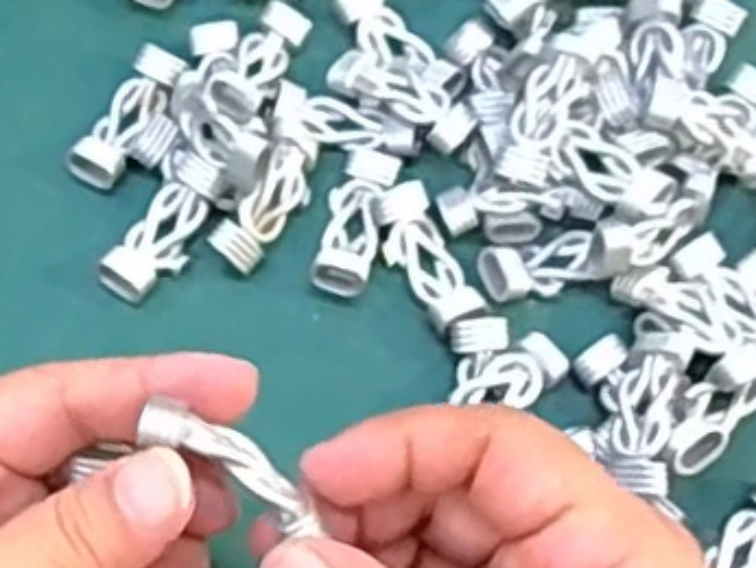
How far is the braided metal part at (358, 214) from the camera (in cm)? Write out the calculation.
Endpoints: (376, 148), (332, 296)
Physical size ≈ 4.3 cm
Size in the image = √((376 - 332)² + (296 - 148)²) = 154 px
Focal length ≈ 1270 px
Distance from the camera = focal length × physical size / size in the image = 1270 × 4.3 / 154 = 35.5 cm
